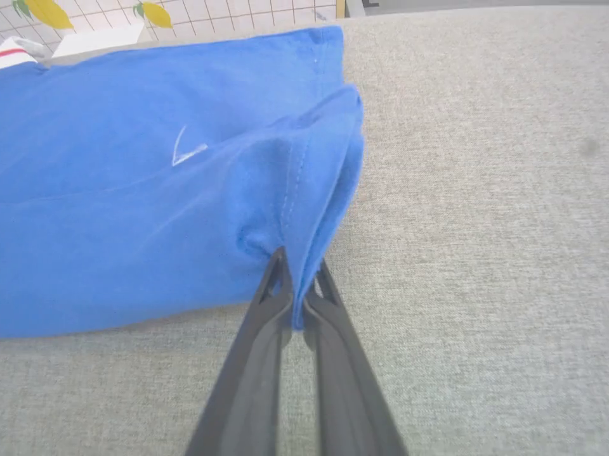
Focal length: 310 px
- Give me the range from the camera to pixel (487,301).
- Somewhere near 15.1 cm.
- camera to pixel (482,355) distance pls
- Approximately 14.2 cm.
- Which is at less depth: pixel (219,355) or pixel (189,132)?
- Pixel (219,355).
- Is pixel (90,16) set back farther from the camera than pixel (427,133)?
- yes
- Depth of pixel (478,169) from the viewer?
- Depth: 18.2 cm.
